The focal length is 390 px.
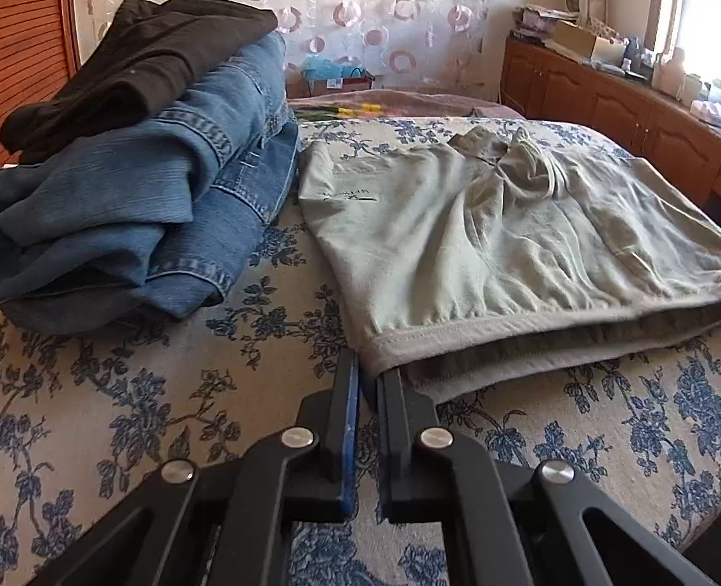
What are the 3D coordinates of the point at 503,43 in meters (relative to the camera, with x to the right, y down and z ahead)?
(0.843, -1.454, 1.838)

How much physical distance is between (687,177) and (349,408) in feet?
5.077

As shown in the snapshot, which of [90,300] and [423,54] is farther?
[423,54]

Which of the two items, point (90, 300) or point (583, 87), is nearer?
point (90, 300)

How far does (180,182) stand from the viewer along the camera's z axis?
0.157m

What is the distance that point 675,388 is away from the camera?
0.169 meters

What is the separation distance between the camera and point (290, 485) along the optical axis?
68mm

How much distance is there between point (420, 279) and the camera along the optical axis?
0.694ft

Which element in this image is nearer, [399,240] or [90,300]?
[90,300]

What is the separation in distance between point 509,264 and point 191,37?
0.229 metres

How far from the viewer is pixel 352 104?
1.231 m

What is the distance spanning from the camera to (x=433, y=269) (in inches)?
8.41

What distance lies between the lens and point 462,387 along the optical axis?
0.165 m

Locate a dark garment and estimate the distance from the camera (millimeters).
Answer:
(146,73), 134 millimeters

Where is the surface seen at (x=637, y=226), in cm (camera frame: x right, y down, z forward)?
(23.0, -5.1, 26.1)

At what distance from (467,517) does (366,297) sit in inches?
5.63

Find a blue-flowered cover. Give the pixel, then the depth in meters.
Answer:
(133,409), 0.160 meters

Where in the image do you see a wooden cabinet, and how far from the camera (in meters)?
[661, 125], 1.049 meters

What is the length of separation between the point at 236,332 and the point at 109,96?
133 millimetres

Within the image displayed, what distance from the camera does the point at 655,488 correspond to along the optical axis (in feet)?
0.426
